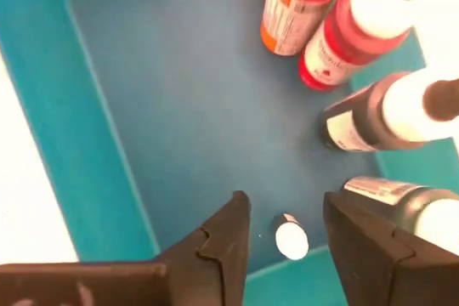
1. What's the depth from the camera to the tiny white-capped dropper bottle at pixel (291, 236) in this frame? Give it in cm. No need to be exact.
16 centimetres
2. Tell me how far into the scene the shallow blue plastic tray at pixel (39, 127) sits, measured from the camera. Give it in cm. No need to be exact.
12 centimetres
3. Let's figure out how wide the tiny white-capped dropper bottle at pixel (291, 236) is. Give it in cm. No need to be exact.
2 centimetres
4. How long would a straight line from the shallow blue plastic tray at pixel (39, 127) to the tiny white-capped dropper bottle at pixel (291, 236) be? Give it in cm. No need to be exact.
13 centimetres
